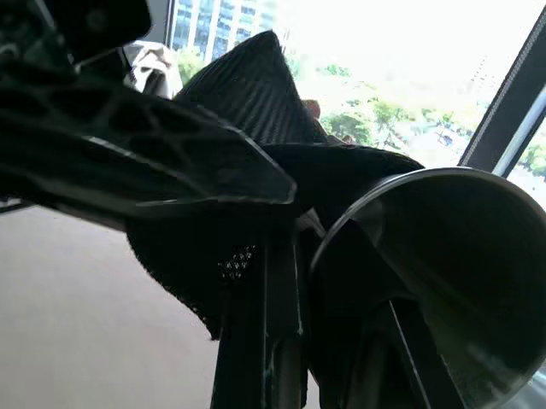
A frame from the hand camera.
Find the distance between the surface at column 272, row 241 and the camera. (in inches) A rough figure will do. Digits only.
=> 3
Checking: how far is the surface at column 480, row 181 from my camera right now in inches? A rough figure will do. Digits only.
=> 3
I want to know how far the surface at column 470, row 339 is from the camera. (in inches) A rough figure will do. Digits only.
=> 4
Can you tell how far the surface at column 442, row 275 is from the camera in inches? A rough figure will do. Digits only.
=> 4
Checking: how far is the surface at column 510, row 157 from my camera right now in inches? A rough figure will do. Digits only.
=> 27
